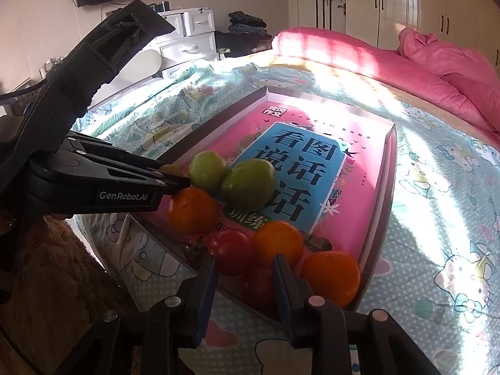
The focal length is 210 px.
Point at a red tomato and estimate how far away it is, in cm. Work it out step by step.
Location: (231, 251)
Edge pixels: (222, 230), (245, 272)
Apparent size = √((245 - 222)² + (272 - 230)²) = 48 px
Physical size ≈ 3.0 cm
Distance = focal length × physical size / apparent size = 210 × 3.0 / 48 = 13.1 cm
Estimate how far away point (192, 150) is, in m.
0.251
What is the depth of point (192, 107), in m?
0.366
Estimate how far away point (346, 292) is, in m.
0.112
